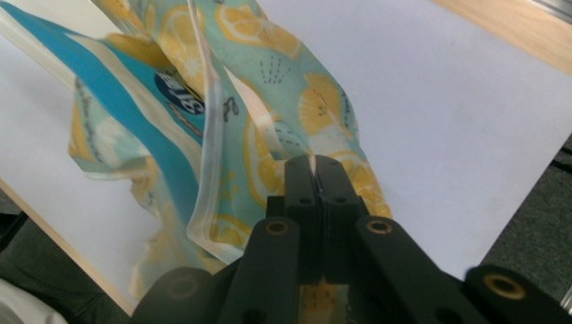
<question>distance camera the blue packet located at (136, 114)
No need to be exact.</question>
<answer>~11cm</answer>
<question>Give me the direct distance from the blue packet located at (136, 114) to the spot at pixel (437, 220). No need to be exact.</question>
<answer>~31cm</answer>
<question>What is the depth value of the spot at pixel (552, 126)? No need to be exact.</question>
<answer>~31cm</answer>
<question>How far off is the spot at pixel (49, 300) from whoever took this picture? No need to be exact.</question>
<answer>~47cm</answer>
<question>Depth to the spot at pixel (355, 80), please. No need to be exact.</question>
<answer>~34cm</answer>
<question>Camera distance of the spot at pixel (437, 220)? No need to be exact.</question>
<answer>~31cm</answer>
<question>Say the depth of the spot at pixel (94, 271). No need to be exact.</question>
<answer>~36cm</answer>
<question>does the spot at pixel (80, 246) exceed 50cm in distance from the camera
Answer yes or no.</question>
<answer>No</answer>
